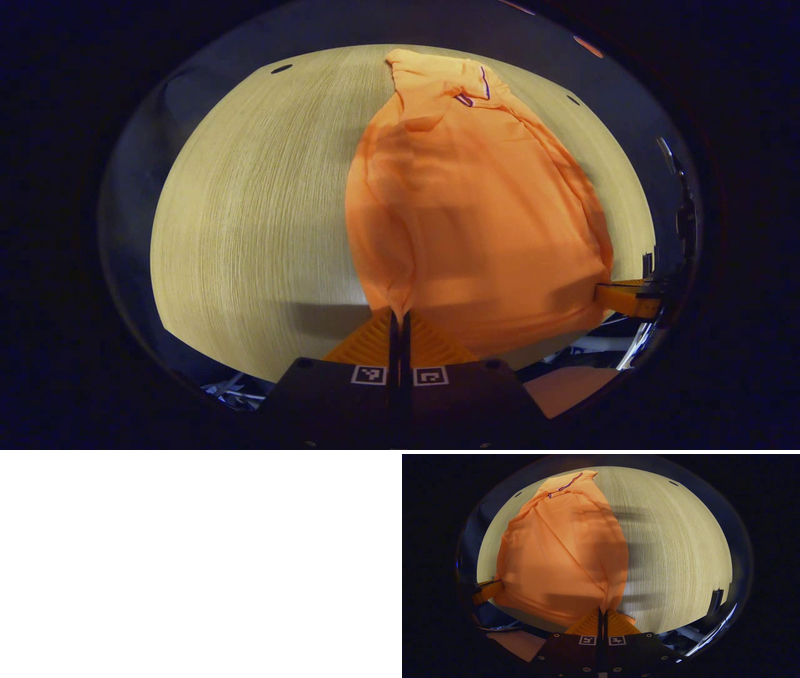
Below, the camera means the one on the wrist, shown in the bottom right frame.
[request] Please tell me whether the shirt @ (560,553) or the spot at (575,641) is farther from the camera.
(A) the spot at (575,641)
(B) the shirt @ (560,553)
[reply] (B) the shirt @ (560,553)
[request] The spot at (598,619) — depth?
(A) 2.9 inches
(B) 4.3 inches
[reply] (B) 4.3 inches
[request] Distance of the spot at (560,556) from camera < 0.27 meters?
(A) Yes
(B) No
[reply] (A) Yes
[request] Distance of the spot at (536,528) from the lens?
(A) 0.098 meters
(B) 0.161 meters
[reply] (B) 0.161 meters
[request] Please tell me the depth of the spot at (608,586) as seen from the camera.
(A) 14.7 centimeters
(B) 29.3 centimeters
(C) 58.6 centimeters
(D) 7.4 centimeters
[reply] (A) 14.7 centimeters
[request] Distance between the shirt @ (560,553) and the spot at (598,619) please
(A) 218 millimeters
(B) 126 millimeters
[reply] (B) 126 millimeters
